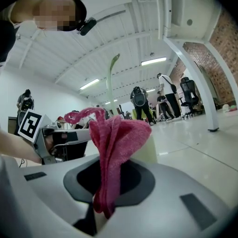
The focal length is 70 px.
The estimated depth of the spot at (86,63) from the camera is 2.29 m.
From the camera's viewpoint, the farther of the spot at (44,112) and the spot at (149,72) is the spot at (149,72).
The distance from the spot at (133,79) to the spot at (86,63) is 2.94 m.
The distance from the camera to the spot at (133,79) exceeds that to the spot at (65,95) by 1.13 m.
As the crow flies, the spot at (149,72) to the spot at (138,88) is 2.64 m.
